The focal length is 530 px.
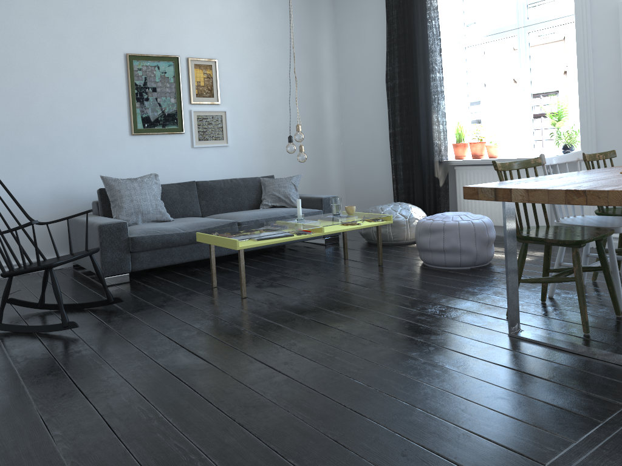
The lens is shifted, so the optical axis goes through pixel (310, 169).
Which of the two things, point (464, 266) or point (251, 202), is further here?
point (251, 202)

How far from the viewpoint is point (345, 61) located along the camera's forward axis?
6844mm

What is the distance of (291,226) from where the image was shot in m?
9.51

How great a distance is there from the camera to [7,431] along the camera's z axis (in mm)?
1891

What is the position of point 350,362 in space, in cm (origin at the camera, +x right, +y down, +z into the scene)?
(17, 84, 232)

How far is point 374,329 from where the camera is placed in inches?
107

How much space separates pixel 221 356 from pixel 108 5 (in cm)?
401

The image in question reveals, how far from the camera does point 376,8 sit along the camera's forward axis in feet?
20.8

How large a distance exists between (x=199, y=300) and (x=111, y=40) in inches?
118

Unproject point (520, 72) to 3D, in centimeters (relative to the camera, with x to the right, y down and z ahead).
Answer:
(212, -98, 543)

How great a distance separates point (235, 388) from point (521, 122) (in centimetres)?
434

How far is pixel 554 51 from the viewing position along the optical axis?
5150mm

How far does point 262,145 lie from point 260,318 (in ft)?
11.3

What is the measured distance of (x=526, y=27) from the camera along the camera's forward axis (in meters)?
5.35

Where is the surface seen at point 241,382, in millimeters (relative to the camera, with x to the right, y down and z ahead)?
(-284, 872, 2184)

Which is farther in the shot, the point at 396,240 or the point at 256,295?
the point at 396,240

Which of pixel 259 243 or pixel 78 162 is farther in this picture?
pixel 78 162

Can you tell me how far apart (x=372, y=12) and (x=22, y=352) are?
202 inches

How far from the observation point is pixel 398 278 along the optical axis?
3792 mm

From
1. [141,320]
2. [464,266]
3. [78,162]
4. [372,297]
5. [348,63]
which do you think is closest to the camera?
[141,320]

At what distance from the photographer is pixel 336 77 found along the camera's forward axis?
6.96 metres

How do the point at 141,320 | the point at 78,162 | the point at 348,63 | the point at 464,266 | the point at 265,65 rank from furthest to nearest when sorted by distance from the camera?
the point at 348,63 > the point at 265,65 > the point at 78,162 > the point at 464,266 > the point at 141,320

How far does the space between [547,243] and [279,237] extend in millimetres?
1736
